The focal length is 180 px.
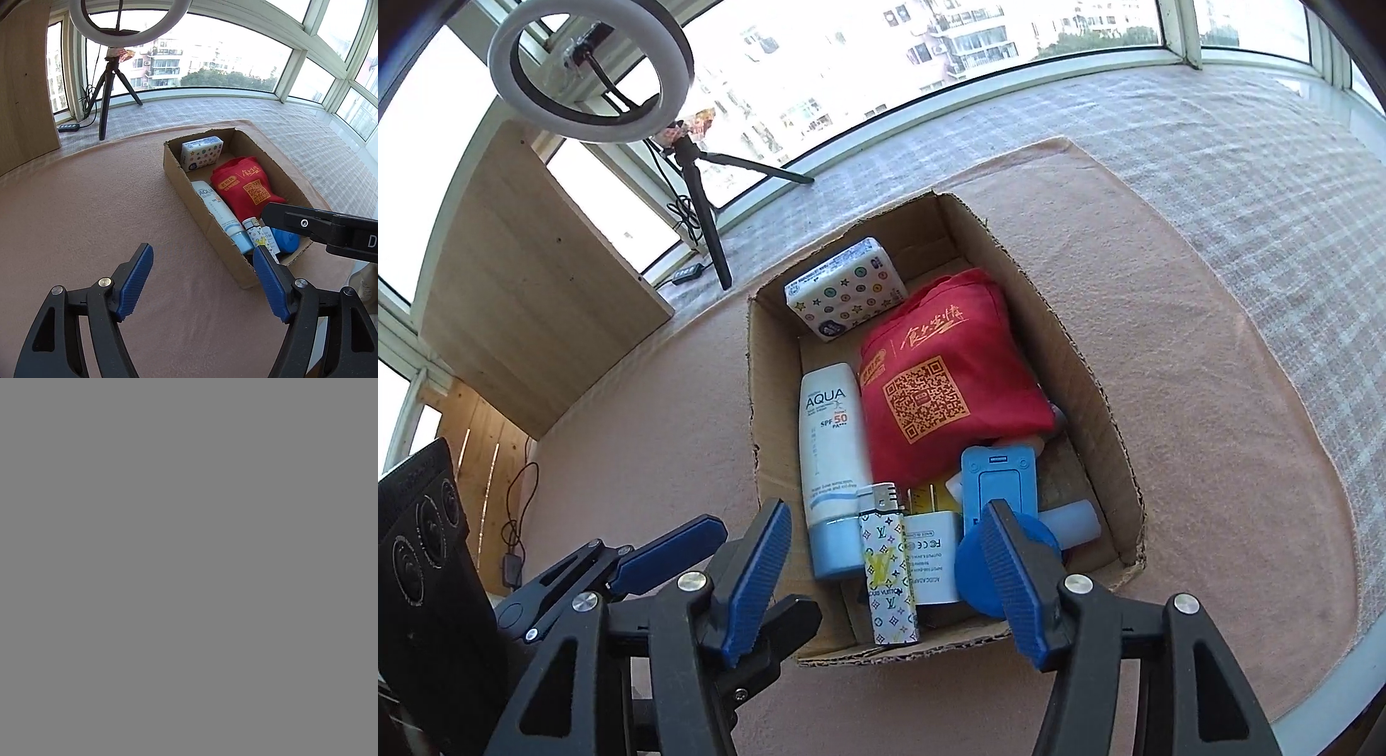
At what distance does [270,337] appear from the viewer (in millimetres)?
168

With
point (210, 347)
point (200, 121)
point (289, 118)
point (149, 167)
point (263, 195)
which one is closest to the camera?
point (210, 347)

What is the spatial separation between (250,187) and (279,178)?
8.0 cm

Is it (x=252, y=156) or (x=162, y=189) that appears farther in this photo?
(x=252, y=156)

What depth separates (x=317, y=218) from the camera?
8.7cm

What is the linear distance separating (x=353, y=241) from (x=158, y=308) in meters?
0.221

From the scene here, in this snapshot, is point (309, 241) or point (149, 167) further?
point (149, 167)

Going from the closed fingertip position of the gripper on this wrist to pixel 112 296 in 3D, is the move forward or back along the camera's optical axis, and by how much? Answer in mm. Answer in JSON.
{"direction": "back", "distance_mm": 64}

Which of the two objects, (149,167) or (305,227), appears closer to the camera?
(305,227)

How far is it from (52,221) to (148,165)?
0.210m

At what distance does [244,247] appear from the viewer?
0.218 meters

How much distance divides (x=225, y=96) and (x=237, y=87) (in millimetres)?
106

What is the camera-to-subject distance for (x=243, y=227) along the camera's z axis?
247 millimetres

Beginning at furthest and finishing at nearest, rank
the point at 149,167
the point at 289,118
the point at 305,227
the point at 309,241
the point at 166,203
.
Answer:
1. the point at 289,118
2. the point at 149,167
3. the point at 166,203
4. the point at 309,241
5. the point at 305,227

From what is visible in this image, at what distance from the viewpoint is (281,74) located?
67.7 cm

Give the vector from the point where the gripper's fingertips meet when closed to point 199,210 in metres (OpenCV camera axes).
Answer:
(0.005, -0.012, 0.115)

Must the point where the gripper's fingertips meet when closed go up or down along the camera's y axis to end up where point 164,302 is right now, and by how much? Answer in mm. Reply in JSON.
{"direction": "down", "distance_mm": 103}

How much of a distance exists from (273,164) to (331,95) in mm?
1334

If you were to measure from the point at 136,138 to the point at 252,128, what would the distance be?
33.4cm

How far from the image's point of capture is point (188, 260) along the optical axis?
237 millimetres

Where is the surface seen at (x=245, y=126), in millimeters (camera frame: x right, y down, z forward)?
(167, -190, 494)

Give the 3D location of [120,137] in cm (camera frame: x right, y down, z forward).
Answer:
(-16.2, -12.1, 38.6)

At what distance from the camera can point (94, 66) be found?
1.164 feet

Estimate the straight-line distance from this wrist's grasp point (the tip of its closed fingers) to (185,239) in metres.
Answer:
0.133

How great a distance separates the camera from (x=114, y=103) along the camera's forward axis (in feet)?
1.526

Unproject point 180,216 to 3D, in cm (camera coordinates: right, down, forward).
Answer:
(-1.4, 4.3, 28.0)

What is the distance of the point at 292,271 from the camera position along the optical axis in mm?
238
